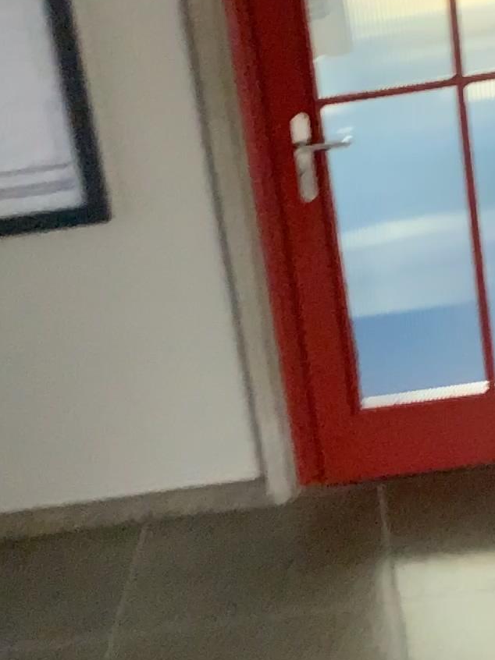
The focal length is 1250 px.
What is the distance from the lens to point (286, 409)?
11.6ft

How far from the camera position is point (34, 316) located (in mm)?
3463

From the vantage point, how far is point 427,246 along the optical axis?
339 cm

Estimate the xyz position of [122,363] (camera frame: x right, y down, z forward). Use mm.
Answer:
(-347, 92, 3481)

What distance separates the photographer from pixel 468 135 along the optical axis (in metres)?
3.32

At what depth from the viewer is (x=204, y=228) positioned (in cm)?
337

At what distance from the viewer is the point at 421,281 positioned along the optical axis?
3416 mm

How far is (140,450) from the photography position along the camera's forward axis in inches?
140

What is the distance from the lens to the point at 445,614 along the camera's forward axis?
2.81 metres

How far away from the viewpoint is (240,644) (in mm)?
2839
